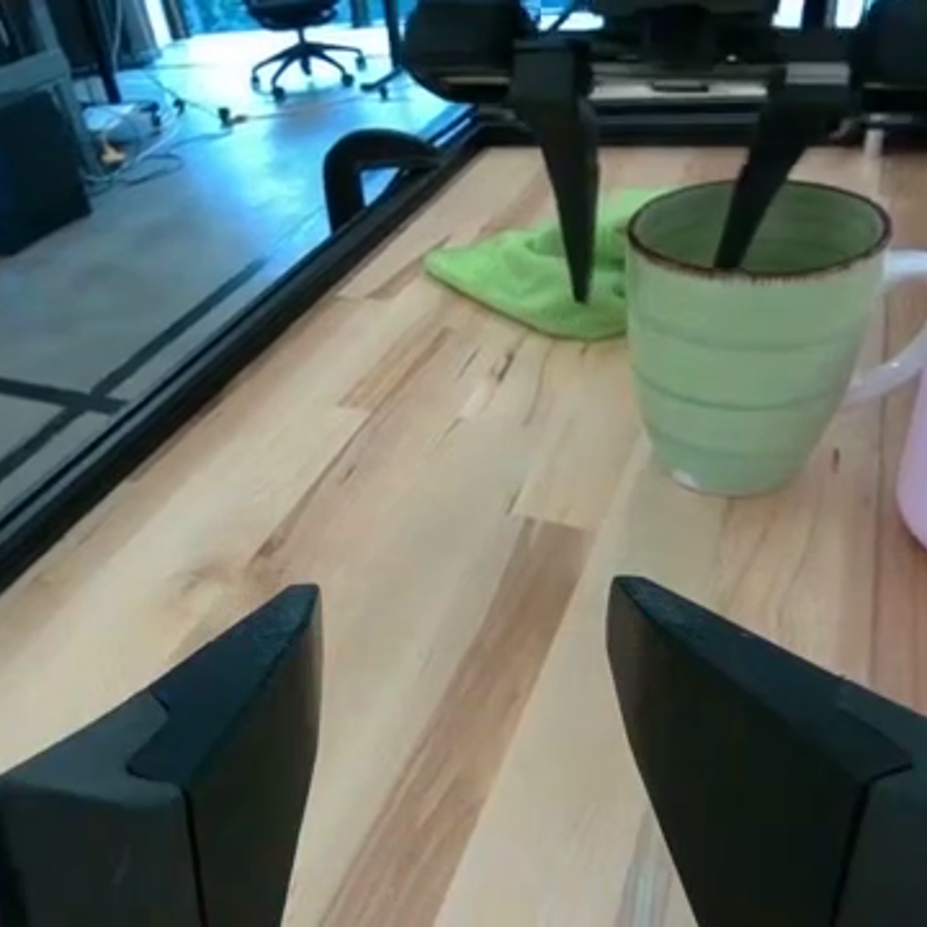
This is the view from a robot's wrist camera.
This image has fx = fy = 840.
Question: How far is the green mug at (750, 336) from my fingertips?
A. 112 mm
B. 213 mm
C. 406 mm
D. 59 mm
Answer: B.

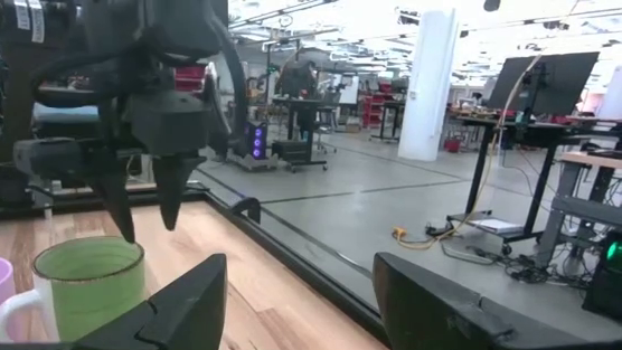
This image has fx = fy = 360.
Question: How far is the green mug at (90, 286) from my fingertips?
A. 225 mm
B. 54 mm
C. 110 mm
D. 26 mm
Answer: A.

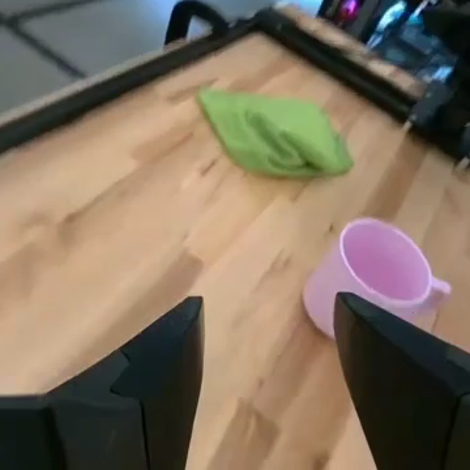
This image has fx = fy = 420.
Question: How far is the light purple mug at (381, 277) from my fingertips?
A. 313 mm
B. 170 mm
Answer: A.

